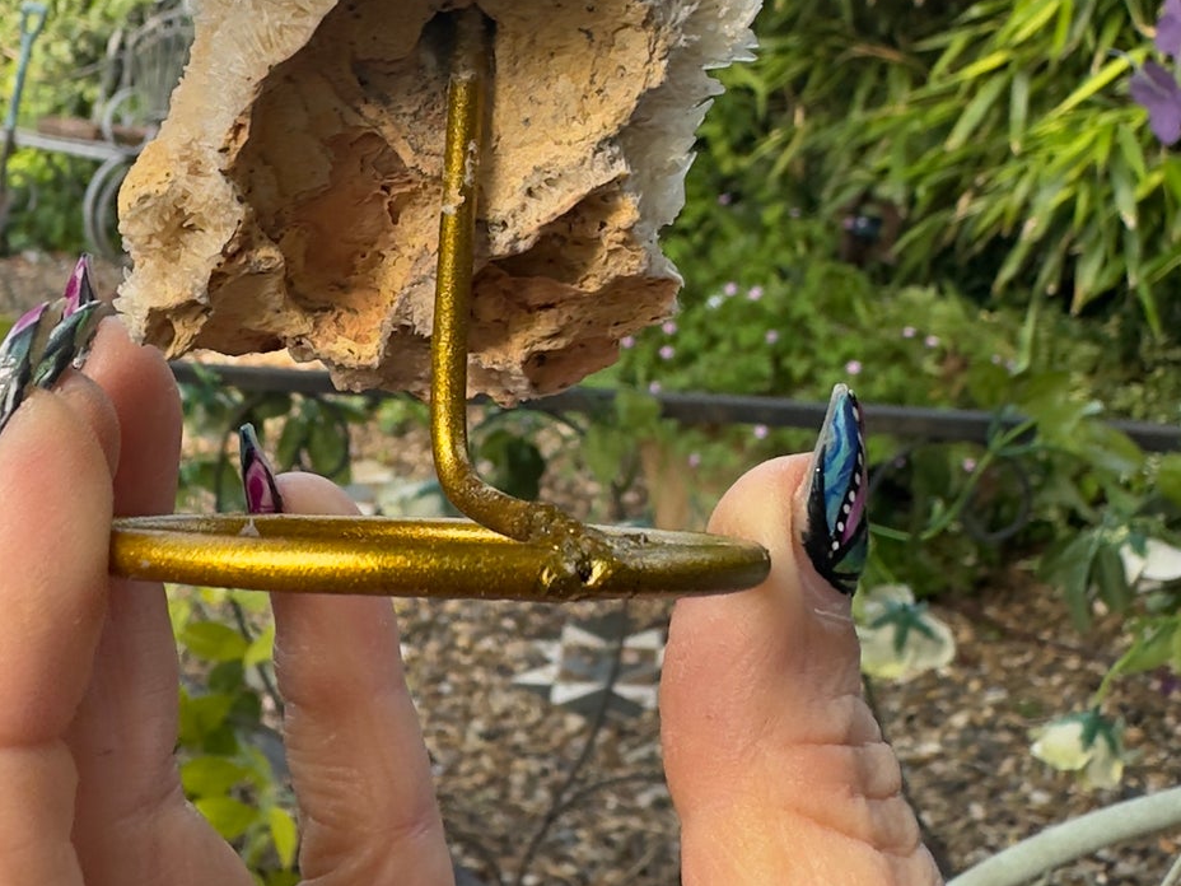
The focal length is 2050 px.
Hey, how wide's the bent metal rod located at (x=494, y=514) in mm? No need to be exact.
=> 57
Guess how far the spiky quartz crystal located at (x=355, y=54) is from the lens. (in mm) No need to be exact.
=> 215
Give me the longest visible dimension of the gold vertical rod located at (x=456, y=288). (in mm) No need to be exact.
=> 52
